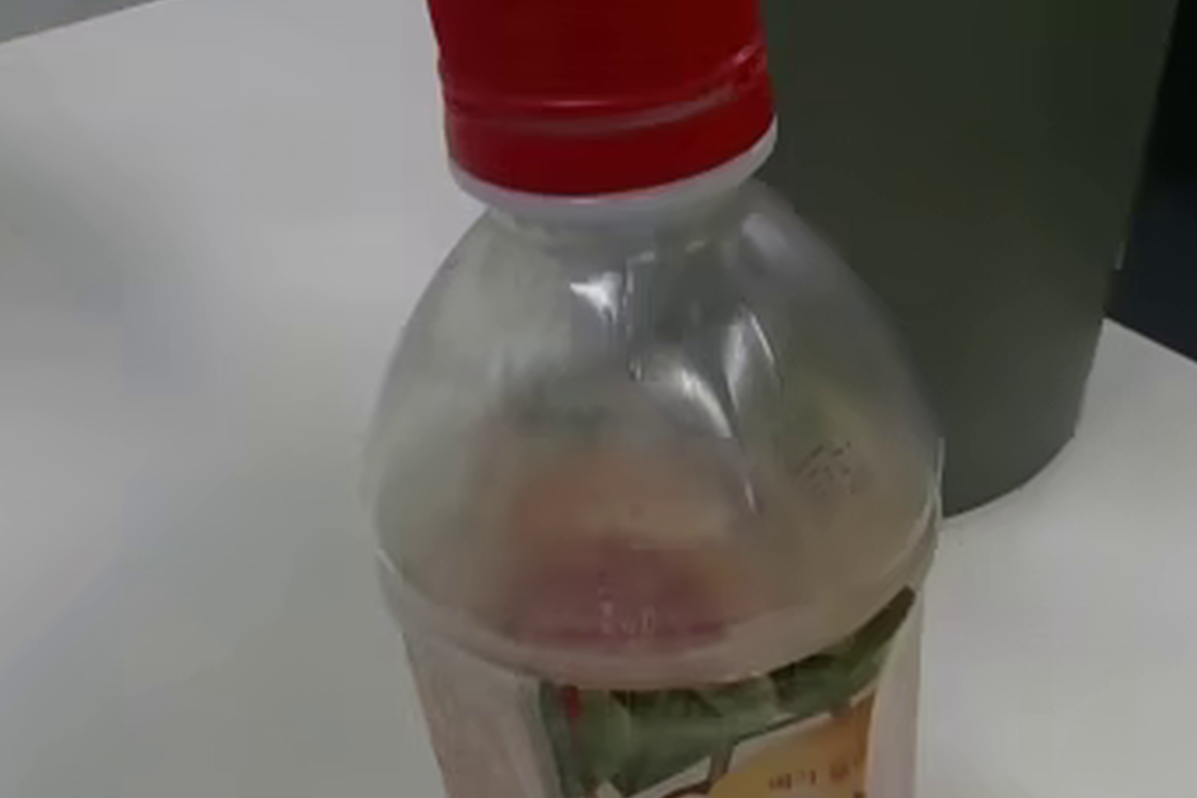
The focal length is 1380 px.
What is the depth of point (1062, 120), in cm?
31.2
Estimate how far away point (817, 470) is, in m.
0.141
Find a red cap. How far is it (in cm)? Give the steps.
Location: (582, 26)
Opposite edges: (439, 42), (758, 2)
Span in the image = √((758 − 439)² + (42 − 2)²) = 321 px
Real span ≈ 2.9 cm
Distance = focal length × real span / span in the image = 1380 × 2.9 / 321 = 12.5 cm
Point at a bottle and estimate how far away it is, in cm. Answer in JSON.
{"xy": [652, 530], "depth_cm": 13.7}
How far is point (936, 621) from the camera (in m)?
0.355
